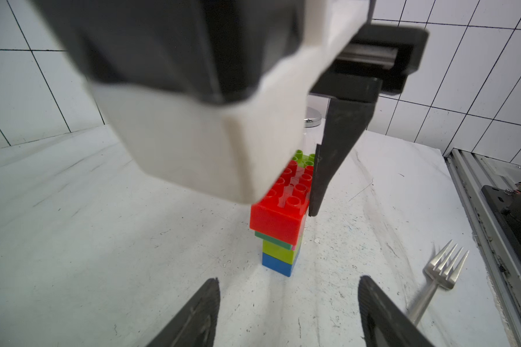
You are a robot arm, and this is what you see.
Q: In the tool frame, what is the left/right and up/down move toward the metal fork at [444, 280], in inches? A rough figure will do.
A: Right: 6 inches; down: 4 inches.
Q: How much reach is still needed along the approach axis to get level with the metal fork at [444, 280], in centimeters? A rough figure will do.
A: 7 centimeters.
